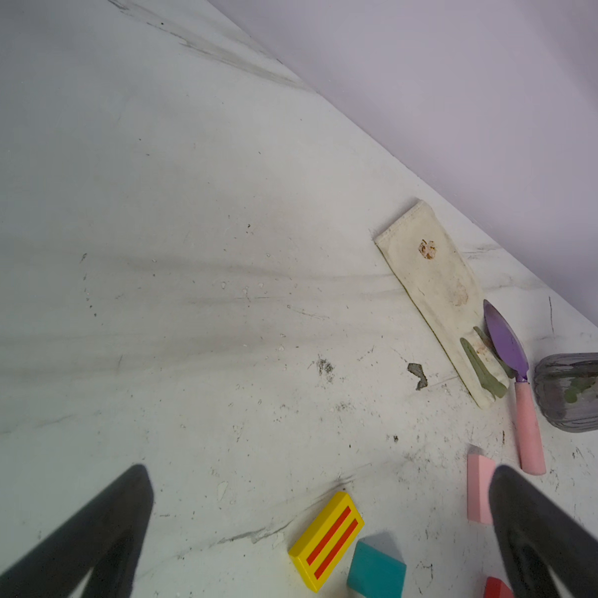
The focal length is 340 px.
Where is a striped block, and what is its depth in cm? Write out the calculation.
Position in the image: (321, 546)
Opposite edges: (309, 526), (344, 553)
Size in the image = √((344 − 309)² + (553 − 526)²) = 44 px
Actual size ≈ 3.3 cm
Distance = focal length × actual size ÷ size in the image = 340 × 3.3 ÷ 44 = 25.5 cm
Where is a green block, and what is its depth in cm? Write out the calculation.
Position in the image: (377, 574)
Opposite edges: (350, 566), (404, 579)
Size in the image = √((404 − 350)² + (579 − 566)²) = 56 px
Actual size ≈ 4.2 cm
Distance = focal length × actual size ÷ size in the image = 340 × 4.2 ÷ 56 = 25.5 cm
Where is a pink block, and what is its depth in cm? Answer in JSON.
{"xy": [480, 466], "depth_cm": 36.5}
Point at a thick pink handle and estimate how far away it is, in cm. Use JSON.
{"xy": [527, 424], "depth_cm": 41.6}
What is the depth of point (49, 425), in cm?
19.8
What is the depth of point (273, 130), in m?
0.366
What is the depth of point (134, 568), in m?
0.086
